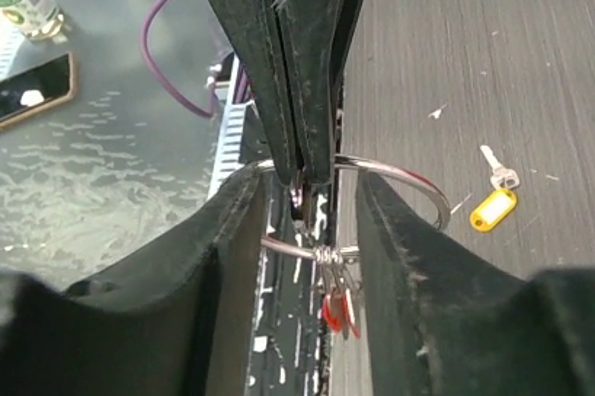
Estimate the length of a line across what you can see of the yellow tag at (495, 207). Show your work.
True size ≈ 4.6 cm
Endpoints: (475, 228), (511, 192)
Size in pixels = √((511 − 475)² + (228 − 192)²) = 51 px
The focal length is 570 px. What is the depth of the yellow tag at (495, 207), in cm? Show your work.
Depth = focal length × true size ÷ size in pixels = 570 × 4.6 ÷ 51 = 51.4 cm
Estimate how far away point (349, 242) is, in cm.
53.2
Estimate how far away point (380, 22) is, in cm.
67.8
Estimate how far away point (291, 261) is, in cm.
53.6
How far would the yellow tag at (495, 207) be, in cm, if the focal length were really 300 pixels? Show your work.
Depth = focal length × true size ÷ size in pixels = 300 × 4.6 ÷ 51 = 27.1 cm
